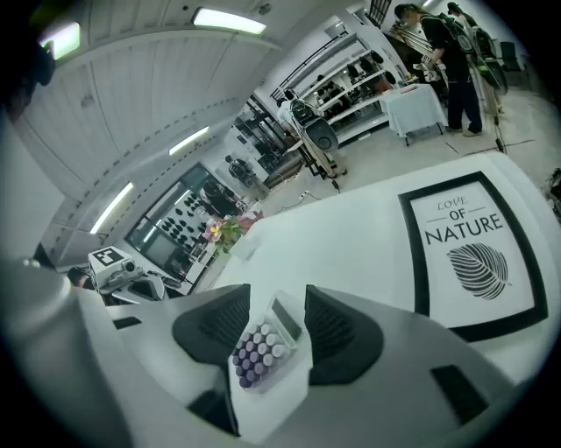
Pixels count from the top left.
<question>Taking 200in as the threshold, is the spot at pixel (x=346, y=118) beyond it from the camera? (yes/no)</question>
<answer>no</answer>
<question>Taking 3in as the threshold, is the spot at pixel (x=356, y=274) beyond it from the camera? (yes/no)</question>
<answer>yes</answer>
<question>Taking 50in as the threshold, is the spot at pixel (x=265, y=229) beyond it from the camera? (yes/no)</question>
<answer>no</answer>
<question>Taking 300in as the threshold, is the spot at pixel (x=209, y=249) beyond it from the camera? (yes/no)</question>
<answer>no</answer>
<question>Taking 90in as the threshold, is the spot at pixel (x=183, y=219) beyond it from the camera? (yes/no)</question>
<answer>yes</answer>
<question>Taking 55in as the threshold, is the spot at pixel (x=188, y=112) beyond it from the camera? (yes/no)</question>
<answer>yes</answer>
